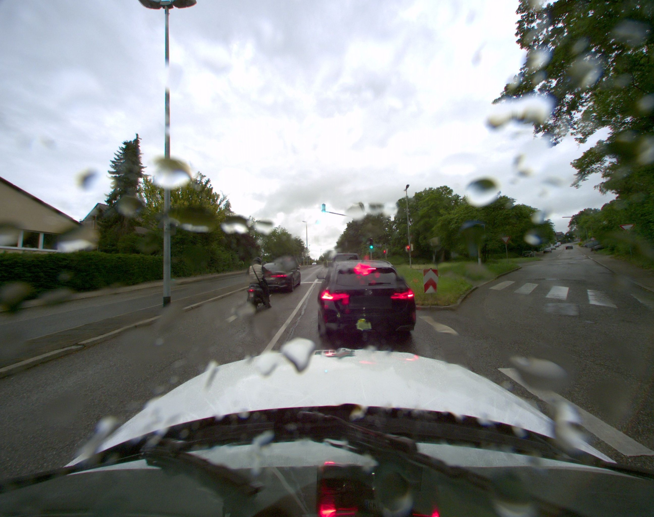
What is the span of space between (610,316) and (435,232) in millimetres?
15590

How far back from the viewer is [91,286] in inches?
579

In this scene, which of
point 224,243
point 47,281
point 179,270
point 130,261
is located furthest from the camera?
point 224,243

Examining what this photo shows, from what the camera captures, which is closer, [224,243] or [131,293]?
[131,293]

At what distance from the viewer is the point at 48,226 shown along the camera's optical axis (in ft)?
63.6

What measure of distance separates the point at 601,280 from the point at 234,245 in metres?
39.1

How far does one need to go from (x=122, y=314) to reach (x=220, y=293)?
160 inches

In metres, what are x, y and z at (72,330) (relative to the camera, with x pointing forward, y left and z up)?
(5.37, 5.70, -1.59)

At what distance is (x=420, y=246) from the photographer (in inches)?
1955

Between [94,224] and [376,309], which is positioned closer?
[376,309]

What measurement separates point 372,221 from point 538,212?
119 feet

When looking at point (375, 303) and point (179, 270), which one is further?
point (179, 270)

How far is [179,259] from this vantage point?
2340 cm

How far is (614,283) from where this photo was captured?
10594 millimetres

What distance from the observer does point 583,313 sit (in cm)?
602

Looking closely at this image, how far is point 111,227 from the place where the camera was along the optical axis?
2587 centimetres

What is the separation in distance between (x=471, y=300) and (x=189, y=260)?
2555cm

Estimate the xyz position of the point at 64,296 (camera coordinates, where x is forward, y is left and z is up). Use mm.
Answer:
(12708, 13887, -2039)

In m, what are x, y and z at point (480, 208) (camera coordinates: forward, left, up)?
(17.35, -10.52, 3.38)

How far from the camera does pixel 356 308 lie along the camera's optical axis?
4.22 metres

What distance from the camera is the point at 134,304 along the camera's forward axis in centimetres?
945

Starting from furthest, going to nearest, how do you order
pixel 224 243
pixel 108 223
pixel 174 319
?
pixel 224 243 > pixel 108 223 > pixel 174 319

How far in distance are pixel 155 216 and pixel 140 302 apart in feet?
57.7
